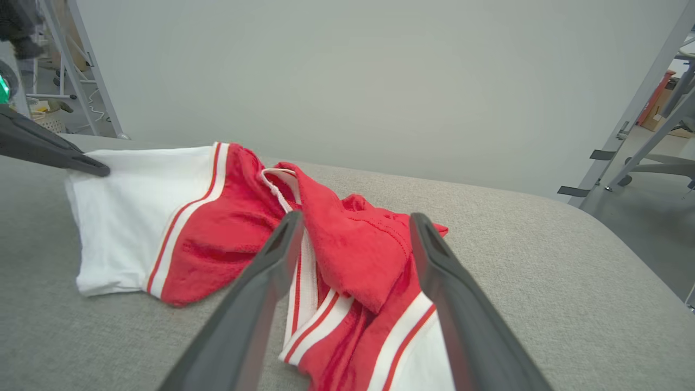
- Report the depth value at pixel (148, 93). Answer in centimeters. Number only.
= 64.5
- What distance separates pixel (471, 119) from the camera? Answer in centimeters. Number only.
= 54.0
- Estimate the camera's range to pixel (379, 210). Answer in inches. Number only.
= 10.5
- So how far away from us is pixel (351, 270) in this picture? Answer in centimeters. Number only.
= 18.1
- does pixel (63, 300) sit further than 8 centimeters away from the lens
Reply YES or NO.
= YES
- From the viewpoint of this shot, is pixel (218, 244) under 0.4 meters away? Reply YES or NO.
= YES
